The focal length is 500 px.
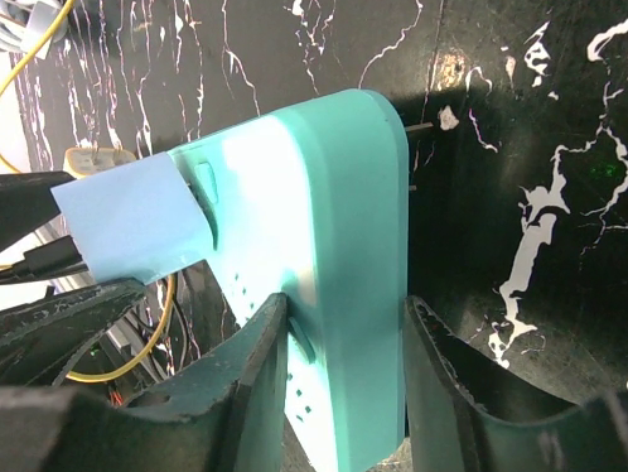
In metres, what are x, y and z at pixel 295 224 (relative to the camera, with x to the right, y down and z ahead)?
(-0.004, -0.003, 0.123)

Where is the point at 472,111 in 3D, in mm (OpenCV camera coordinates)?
(43, -34, 131)

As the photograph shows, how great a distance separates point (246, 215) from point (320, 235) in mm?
42

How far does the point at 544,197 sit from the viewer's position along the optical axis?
0.395 ft

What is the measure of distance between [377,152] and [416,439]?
66mm

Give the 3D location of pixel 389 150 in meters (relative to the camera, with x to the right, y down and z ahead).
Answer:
(0.018, -0.020, 0.118)

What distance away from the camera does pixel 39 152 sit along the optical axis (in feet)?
1.880

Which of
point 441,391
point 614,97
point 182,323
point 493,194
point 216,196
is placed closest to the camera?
point 441,391

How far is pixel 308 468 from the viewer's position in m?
0.253

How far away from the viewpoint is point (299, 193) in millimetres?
116

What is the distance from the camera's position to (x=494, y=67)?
4.85 inches

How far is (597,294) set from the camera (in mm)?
115

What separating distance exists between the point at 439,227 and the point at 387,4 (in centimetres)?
6.8

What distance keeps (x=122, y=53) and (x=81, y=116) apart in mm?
123

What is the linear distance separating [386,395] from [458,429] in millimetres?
96

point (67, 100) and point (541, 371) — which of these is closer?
point (541, 371)

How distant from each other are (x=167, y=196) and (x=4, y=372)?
0.074 m

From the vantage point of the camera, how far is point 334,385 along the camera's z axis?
14.4 cm

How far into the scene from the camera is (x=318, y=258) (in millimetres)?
122

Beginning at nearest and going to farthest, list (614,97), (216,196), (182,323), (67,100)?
(614,97) < (216,196) < (182,323) < (67,100)

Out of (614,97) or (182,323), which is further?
(182,323)

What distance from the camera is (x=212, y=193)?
0.175 meters

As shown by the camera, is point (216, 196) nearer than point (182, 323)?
Yes
